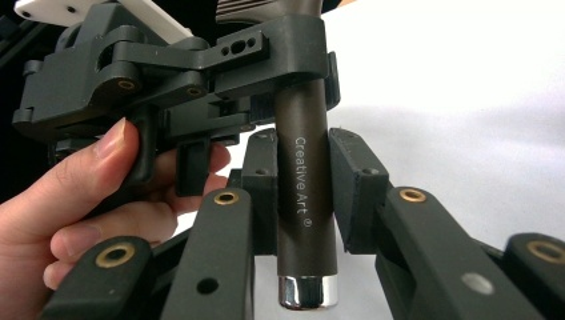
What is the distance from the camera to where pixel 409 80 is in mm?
228

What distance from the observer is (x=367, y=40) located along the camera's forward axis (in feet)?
1.012

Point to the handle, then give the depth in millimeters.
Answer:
(305, 200), 88 millimeters

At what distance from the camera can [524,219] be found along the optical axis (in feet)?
0.409

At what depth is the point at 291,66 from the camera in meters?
0.082

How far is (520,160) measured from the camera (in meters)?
0.140

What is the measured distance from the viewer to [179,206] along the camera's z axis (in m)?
0.150

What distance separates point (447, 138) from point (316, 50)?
5.04 inches

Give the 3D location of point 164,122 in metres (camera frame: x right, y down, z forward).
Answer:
(-0.060, -0.019, 0.147)

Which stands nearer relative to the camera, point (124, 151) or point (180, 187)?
point (124, 151)

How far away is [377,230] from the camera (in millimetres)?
75

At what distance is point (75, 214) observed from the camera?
0.367 ft

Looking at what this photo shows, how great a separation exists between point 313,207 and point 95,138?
11.1cm

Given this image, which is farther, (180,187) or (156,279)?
(180,187)

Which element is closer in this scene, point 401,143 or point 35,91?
point 35,91

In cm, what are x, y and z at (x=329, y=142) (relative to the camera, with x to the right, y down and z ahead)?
(1.6, -0.6, 9.7)

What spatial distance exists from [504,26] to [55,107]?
26.8 cm

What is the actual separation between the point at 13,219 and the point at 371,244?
12.9cm
